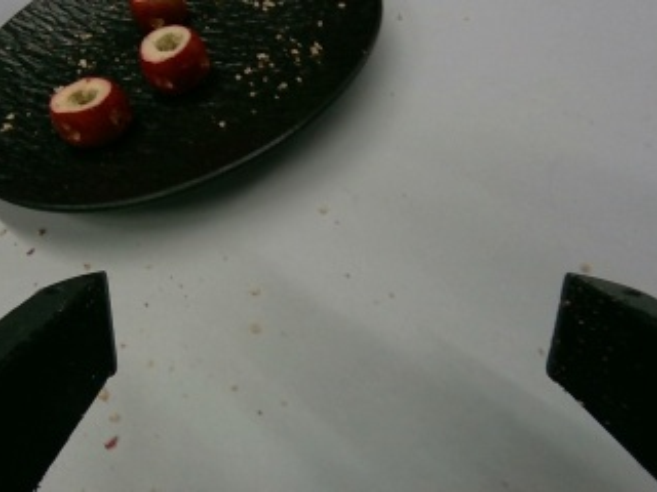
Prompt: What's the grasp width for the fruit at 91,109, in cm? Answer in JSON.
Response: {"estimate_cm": 3.2}

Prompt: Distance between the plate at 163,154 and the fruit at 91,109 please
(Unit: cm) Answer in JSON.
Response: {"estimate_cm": 3.3}

